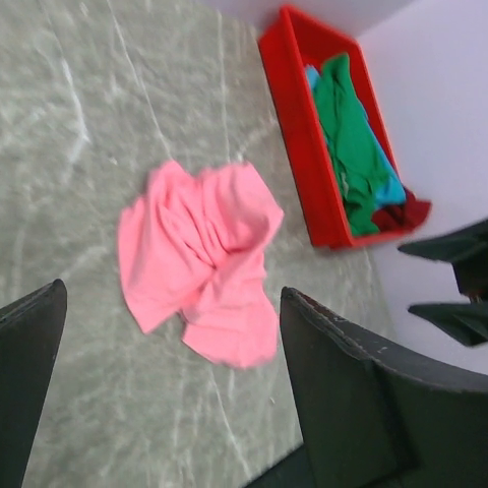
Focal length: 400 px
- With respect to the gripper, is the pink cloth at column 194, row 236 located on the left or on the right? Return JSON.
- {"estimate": "right"}
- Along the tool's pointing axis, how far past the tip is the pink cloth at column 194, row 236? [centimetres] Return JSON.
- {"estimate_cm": 22}
